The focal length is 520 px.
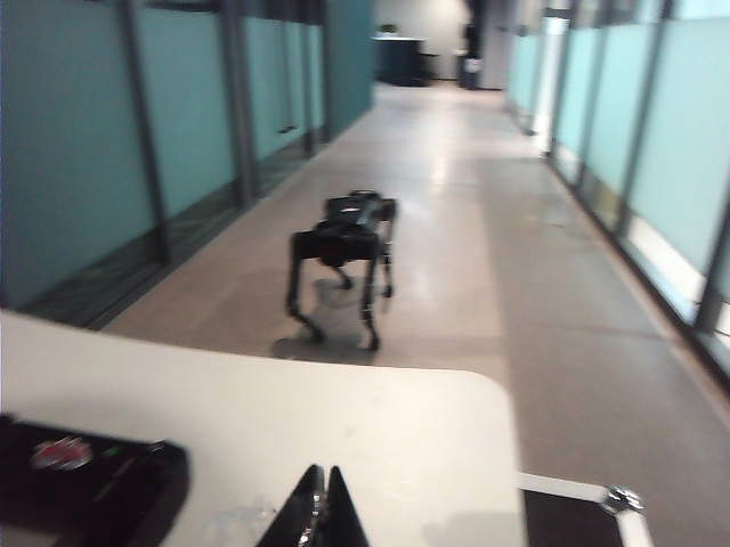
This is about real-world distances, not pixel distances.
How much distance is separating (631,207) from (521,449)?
2.023m

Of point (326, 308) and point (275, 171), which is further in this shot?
point (275, 171)

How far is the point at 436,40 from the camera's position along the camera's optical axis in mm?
7640

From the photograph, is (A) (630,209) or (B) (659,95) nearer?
(B) (659,95)

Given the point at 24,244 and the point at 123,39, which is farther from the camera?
the point at 123,39

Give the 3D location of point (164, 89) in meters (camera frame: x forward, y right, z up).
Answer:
(2.488, -0.986, 0.872)

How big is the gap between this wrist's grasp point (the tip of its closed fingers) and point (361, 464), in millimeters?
410

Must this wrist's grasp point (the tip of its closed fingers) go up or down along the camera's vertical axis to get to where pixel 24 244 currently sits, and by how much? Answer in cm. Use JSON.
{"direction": "up", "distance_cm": 12.7}

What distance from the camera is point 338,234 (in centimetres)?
181.3

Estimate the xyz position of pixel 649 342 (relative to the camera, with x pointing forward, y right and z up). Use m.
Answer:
(2.117, 1.128, -0.286)

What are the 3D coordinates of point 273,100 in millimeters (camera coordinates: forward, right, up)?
(3951, -747, 1301)

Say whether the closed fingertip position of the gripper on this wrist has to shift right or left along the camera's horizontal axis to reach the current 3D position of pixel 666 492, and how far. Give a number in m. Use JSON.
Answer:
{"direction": "right", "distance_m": 0.798}

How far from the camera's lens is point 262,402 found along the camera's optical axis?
1.823ft

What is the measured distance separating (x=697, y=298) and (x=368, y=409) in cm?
206.3

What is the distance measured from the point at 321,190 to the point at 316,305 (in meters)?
1.946

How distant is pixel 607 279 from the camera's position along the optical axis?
2.704 metres

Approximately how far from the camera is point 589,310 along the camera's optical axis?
7.764 ft

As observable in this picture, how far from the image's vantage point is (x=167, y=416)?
0.531m

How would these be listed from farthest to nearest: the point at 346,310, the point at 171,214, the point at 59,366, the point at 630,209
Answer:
the point at 630,209, the point at 171,214, the point at 346,310, the point at 59,366

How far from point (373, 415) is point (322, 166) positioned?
14.582ft

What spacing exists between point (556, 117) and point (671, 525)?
4.409 meters

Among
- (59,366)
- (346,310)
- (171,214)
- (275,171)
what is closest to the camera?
(59,366)

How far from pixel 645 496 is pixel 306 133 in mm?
4190

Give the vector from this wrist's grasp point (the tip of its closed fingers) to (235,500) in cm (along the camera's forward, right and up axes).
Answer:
(34.3, -10.6, -15.6)

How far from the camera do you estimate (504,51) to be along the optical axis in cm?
766.5

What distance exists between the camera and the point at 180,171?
2697mm

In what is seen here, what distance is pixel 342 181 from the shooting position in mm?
4371
